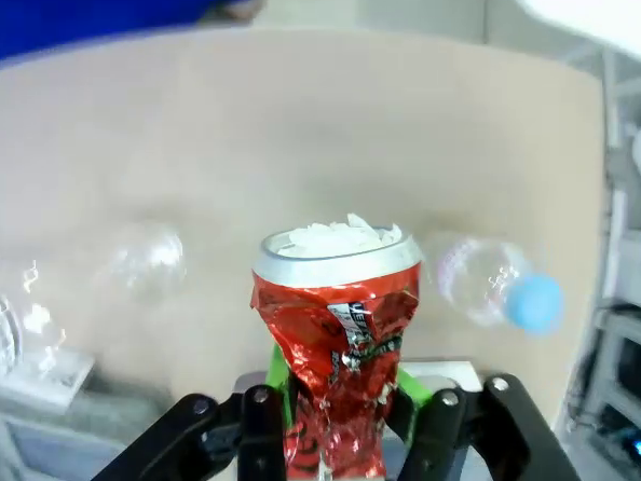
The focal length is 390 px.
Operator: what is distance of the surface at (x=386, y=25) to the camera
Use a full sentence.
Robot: Relative to the camera, the surface at (x=386, y=25) sits at a depth of 111.6 centimeters.
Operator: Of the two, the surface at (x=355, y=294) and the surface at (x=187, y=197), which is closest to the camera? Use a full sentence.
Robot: Of the surface at (x=355, y=294) and the surface at (x=187, y=197), the one in front from the camera's view is the surface at (x=355, y=294).
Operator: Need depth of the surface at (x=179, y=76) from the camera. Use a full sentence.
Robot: From the lens, the surface at (x=179, y=76) is about 31.8 centimeters away.
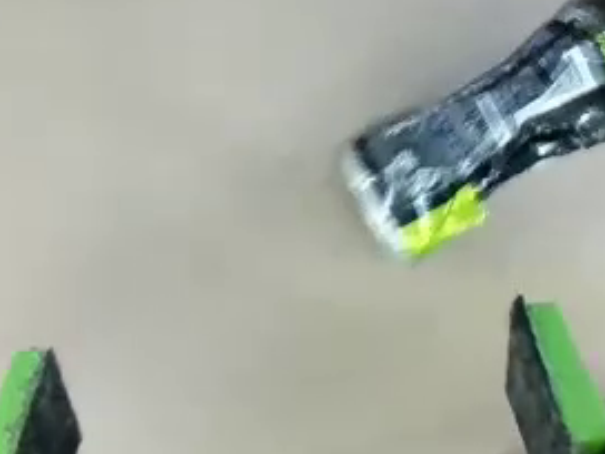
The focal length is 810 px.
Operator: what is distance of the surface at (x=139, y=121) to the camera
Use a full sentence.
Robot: Relative to the camera, the surface at (x=139, y=121) sits at a depth of 36.3 centimeters.
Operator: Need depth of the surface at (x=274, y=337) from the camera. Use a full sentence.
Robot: From the lens, the surface at (x=274, y=337) is about 36.8 centimeters away.
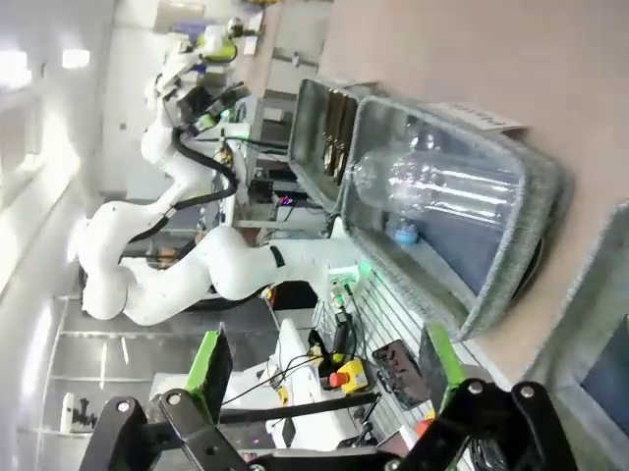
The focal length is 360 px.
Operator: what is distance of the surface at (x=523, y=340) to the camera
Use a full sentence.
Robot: Relative to the camera, the surface at (x=523, y=340) sits at a depth of 35.2 centimeters.
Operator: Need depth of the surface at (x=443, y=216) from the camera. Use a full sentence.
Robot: From the lens, the surface at (x=443, y=216) is about 47.4 centimeters away.
